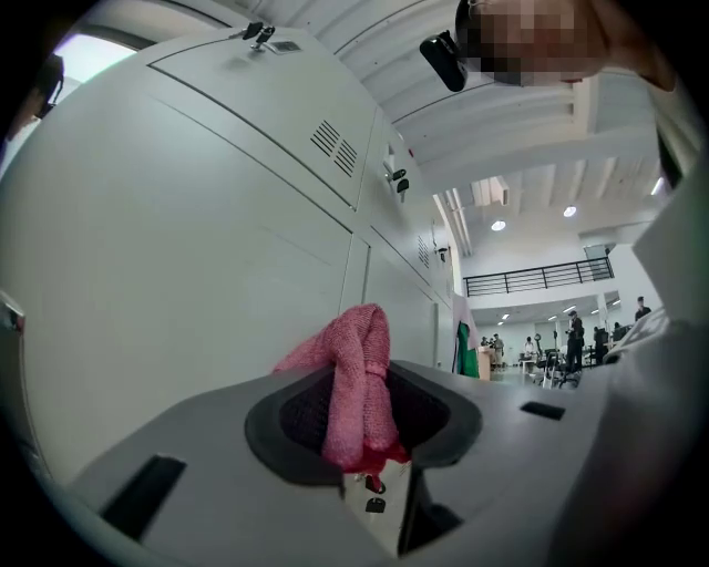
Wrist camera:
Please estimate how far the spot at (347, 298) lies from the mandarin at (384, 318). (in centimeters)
not in the image
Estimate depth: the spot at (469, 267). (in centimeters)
approximately 579.8 cm
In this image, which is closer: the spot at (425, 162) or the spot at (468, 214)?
the spot at (425, 162)
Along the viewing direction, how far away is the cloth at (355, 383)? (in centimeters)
approximately 8.4 cm
